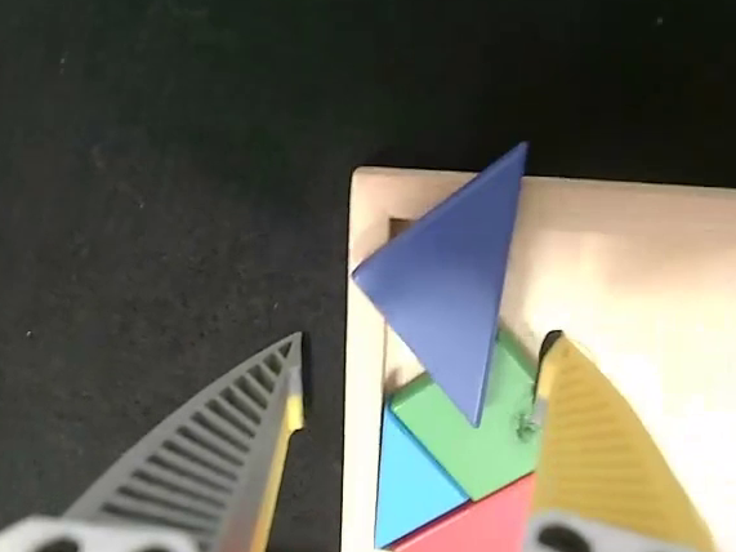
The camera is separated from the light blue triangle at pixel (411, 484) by 16 centimeters.
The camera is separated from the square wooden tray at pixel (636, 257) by 13 centimeters.
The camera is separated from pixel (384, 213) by 13 centimeters.
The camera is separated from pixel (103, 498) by 8 centimeters.
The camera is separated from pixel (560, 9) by 12 centimeters.
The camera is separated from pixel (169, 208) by 15 centimeters.
